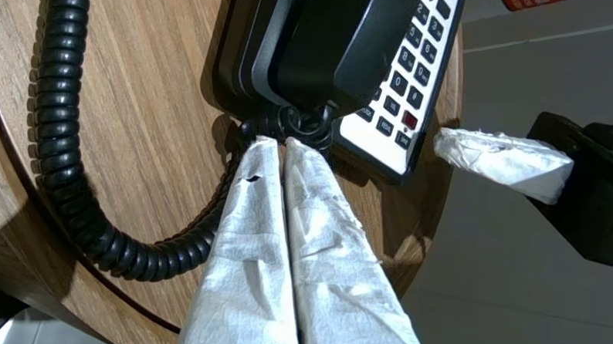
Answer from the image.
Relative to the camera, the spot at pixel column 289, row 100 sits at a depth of 23.0cm.
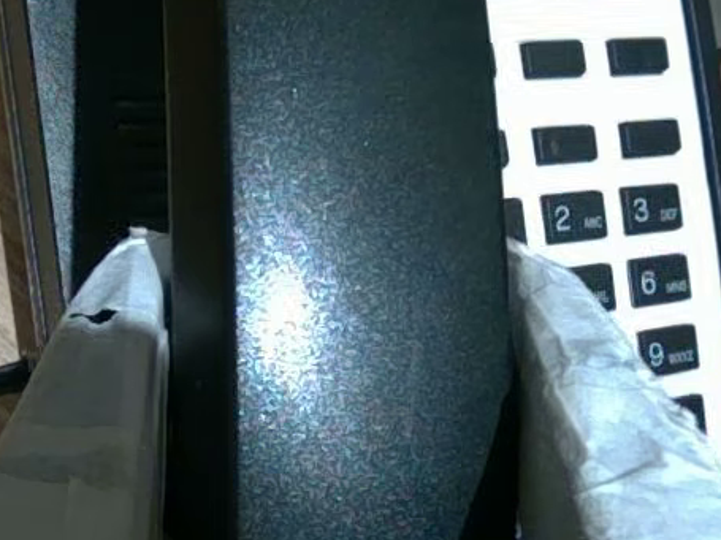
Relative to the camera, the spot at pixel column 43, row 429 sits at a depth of 7.8cm.
